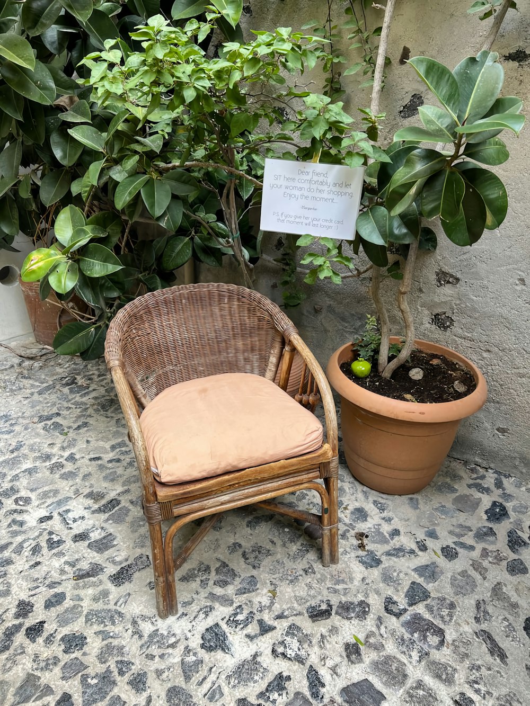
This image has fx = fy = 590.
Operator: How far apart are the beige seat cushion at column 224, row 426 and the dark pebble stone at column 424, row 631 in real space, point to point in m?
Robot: 0.66m
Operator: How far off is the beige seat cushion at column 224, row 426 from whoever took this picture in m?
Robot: 1.38m
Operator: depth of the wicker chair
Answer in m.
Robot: 1.68m
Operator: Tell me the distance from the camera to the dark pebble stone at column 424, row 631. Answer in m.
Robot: 1.37m
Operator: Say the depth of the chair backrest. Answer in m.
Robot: 1.66m
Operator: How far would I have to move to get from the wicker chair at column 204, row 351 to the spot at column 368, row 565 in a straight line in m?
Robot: 0.72m
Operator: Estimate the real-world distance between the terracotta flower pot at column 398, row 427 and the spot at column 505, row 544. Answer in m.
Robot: 0.42m
